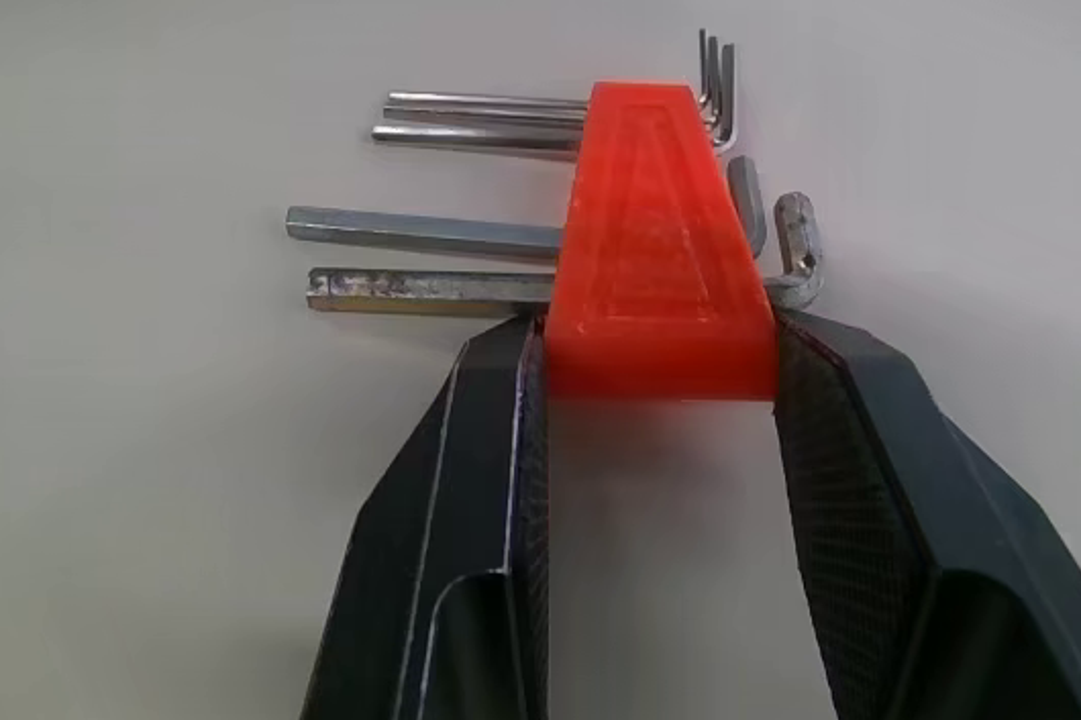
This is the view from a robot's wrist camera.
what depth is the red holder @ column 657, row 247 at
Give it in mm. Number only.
97
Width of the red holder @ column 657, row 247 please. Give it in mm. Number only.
22
